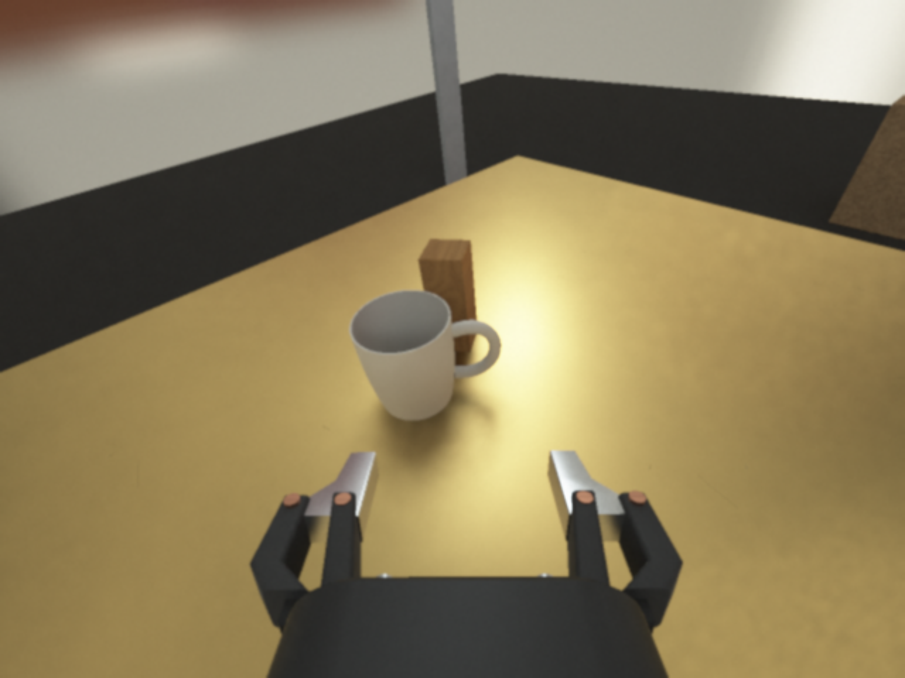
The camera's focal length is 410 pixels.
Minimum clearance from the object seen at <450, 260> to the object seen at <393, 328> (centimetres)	1.6
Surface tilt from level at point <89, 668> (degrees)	0
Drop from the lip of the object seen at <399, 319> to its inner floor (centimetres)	7.3
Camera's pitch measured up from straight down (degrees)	49
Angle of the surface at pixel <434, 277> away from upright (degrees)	0
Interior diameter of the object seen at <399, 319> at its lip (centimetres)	7.0
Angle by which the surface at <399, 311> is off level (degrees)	89
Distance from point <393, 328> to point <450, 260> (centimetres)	7.4
